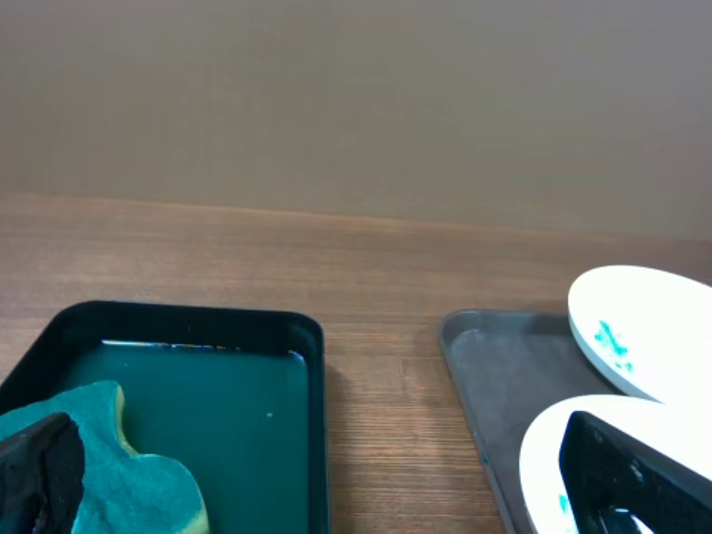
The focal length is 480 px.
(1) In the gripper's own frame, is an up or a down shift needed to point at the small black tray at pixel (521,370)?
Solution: Move the gripper down.
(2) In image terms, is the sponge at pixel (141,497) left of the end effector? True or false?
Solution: True
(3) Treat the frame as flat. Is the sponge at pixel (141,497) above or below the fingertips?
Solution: In the frame, the sponge at pixel (141,497) is below the fingertips.
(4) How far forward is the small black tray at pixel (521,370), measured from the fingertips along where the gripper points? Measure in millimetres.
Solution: 233 mm forward.
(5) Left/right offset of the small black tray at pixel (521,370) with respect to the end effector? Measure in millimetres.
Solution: Best guess: 156 mm right.
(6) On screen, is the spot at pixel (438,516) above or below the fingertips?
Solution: The spot at pixel (438,516) appears below the fingertips in the 2D image.
